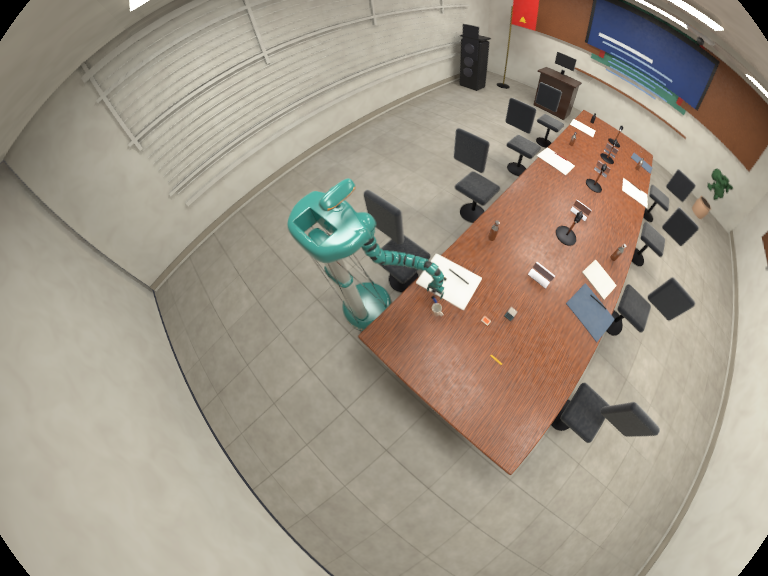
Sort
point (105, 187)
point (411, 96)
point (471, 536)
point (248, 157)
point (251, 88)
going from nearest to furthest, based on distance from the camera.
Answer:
1. point (471, 536)
2. point (105, 187)
3. point (251, 88)
4. point (248, 157)
5. point (411, 96)

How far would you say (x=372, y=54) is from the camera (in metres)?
3.751

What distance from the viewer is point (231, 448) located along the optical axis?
8.276ft

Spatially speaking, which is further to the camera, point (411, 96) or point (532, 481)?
point (411, 96)

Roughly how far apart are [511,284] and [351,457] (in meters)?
2.297

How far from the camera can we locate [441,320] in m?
2.214

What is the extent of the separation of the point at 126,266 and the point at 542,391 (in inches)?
218.59

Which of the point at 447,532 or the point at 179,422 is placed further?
the point at 179,422

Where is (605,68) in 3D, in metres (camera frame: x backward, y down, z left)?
(-3.438, -5.170, -5.217)

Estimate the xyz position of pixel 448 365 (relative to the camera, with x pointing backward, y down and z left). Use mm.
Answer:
(-2047, 604, -502)

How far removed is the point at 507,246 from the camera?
2.452 meters

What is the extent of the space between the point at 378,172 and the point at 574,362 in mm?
3754

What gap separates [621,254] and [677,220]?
128.4 centimetres

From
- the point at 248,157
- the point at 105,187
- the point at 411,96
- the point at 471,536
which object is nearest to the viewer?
the point at 471,536

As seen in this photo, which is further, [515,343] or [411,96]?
[411,96]

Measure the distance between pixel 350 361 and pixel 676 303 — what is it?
359.3 centimetres

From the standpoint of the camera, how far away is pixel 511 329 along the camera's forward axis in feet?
6.907

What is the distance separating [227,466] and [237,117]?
4599mm

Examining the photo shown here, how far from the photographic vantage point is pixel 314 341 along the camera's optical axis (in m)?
3.028

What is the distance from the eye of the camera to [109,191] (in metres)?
2.181

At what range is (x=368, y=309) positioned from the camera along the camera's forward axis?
291.4 cm

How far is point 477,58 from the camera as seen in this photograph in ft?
14.764

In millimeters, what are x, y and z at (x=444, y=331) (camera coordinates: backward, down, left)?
(-2171, 352, -489)
